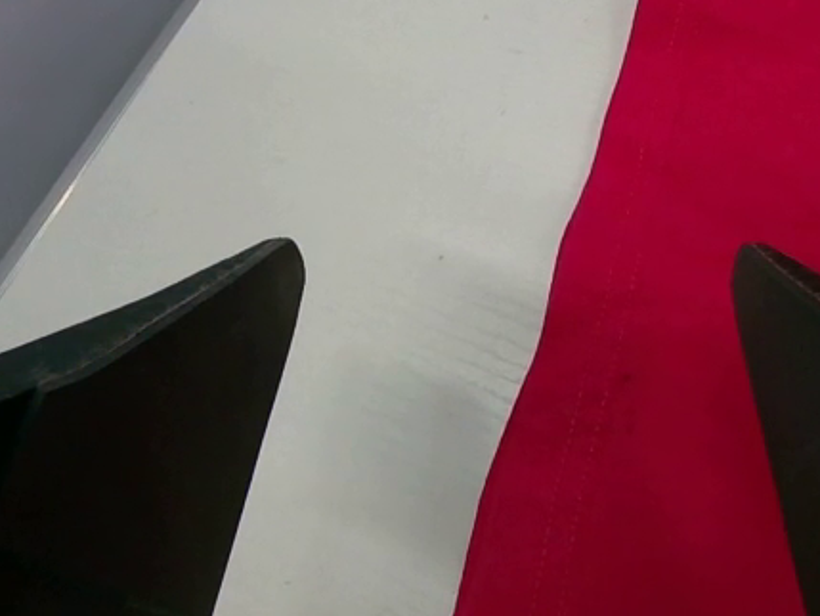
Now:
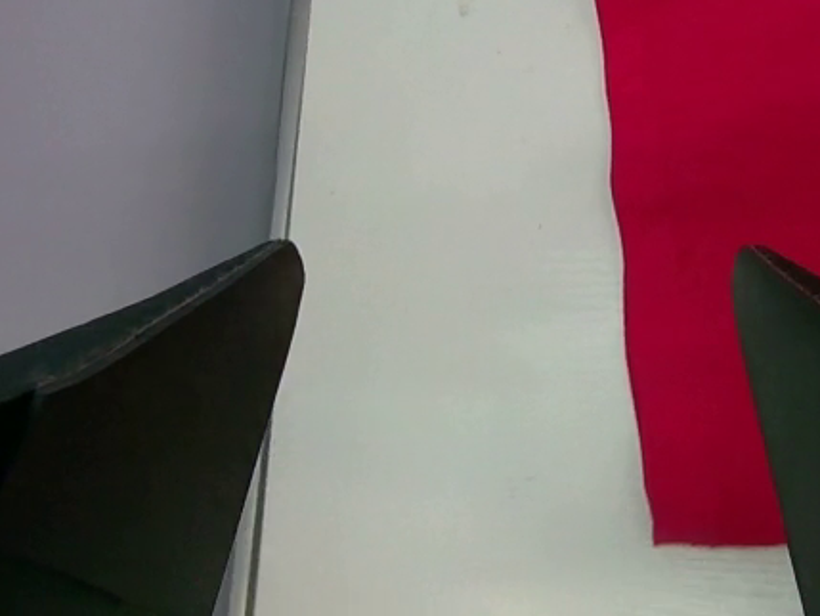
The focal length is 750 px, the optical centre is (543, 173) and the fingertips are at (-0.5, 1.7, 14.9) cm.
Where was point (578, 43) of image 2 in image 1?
[592, 45]
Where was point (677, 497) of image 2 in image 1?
out of view
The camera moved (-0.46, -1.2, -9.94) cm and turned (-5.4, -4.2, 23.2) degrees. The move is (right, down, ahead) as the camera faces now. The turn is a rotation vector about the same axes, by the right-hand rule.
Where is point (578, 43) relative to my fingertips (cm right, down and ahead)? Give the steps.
Same point in image 1: (592, 45)
Lens distortion: small
With the camera's turn undone = (592, 45) rotated by (5.4, 4.2, -23.2) degrees = (577, -49)
Parallax in y = -49 − 43 = -92 px
Pixels from centre = -49 − 173 = -222 px
Depth = (focal length × move down − pixels from centre × move ahead) / parallax = (750 × (-1.2) − (-222) × (-9.94)) / (-92) = (-900 − 2206.68) / (-92) = -3106.68 / (-92) = 33.8 cm
Right of the camera = (x − centre x) × depth / focal length = (578 − 543) × 33.8 / 750 = 1.6 cm
Down from the camera = (y − centre y) × depth / focal length = (43 − 173) × 33.8 / 750 = -5.9 cm
Offset = (right, down, depth) − fingertips = (1.6, -5.9, 33.8) − (-0.5, 1.7, 14.9) = (2.1, -7.6, 18.9) cm
If I closed now, would that point be between the fingertips? no
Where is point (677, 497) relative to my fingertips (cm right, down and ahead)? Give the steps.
Same point in image 1: out of view, so can't triangulate
Depth by eye ≈ 27.3 cm
Right of the camera = (x − centre x) × depth / focal length = (677 − 543) × 27.3 / 750 = 4.9 cm
Down from the camera = (y − centre y) × depth / focal length = (497 − 173) × 27.3 / 750 = 11.8 cm
Offset = (right, down, depth) − fingertips = (4.9, 11.8, 27.3) − (-0.5, 1.7, 14.9) = (5.4, 10.1, 12.4) cm
If I closed now, would that point be between the fingertips? no
